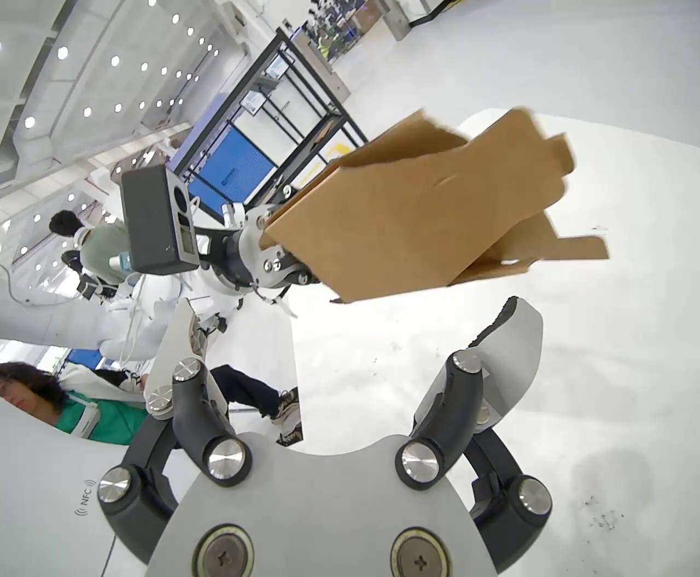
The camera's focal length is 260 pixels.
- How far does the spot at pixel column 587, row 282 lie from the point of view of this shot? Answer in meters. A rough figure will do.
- That's 0.24m.
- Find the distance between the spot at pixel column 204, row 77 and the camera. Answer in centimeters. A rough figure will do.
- Around 475cm.
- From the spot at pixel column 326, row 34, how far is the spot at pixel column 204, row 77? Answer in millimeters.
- Roughly 2475mm in a straight line.
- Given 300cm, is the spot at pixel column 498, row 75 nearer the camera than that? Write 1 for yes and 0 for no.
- 1
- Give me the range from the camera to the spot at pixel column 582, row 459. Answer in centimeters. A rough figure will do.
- Close to 18cm.
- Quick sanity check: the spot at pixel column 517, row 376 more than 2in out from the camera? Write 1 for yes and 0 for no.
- 1
